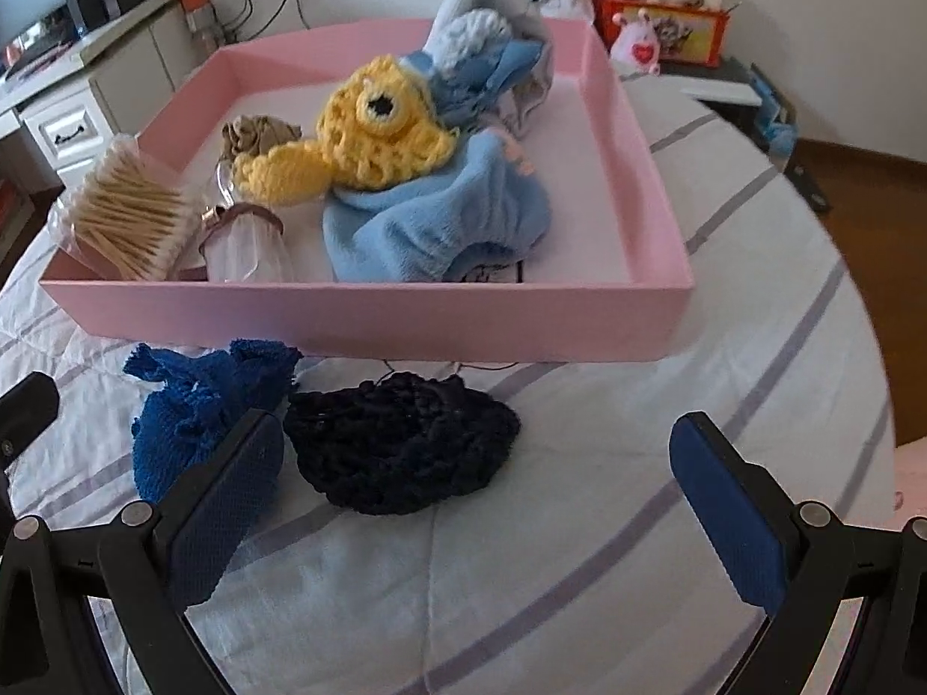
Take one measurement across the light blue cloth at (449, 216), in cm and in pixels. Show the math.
Real span ≈ 9.4 cm
Endpoints: (333, 269), (538, 176)
Span in the image = √((538 − 333)² + (269 − 176)²) = 225 px
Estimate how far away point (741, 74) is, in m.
1.049
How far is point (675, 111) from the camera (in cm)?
28.9
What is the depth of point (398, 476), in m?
0.131
